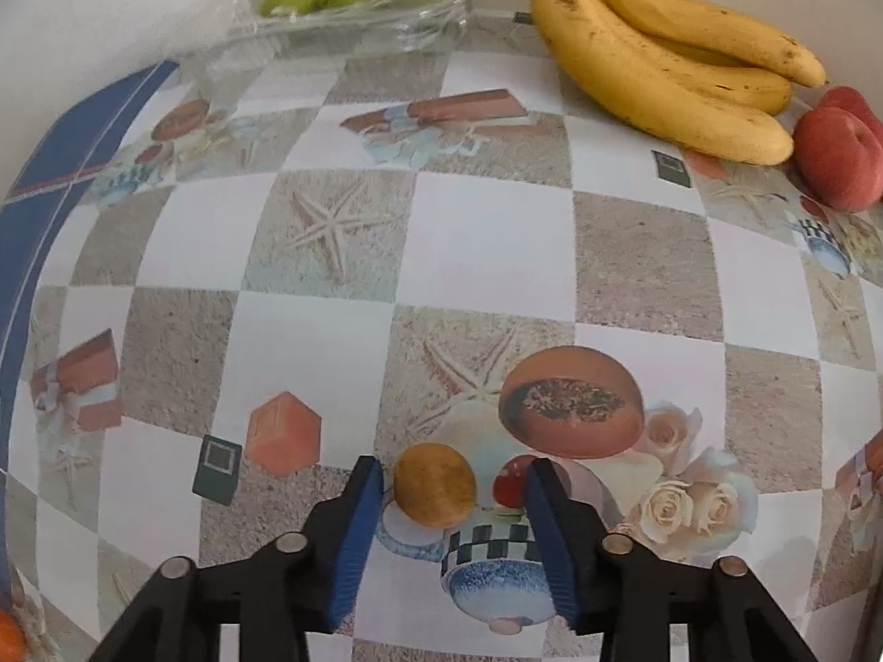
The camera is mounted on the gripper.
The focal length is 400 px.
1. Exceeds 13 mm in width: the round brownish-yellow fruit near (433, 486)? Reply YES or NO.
YES
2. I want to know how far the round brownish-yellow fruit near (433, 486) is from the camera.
I'd estimate 10.9 cm.
